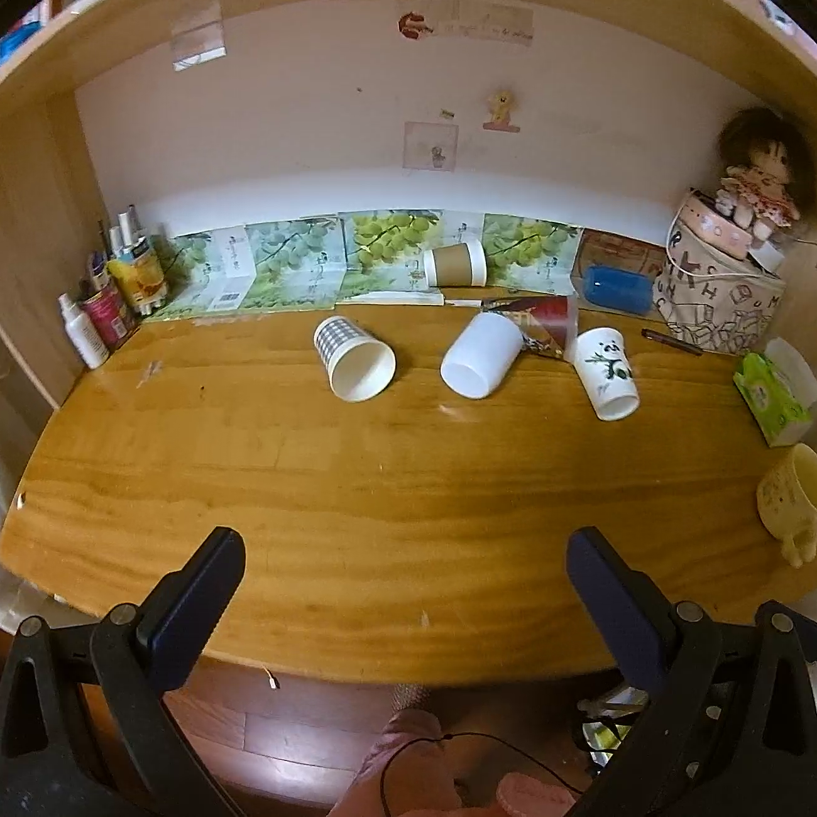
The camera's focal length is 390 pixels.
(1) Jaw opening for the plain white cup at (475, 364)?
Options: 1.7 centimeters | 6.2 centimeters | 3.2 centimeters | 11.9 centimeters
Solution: 6.2 centimeters
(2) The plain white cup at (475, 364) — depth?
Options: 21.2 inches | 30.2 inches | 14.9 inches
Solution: 14.9 inches
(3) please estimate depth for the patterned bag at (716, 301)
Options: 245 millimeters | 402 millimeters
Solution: 402 millimeters
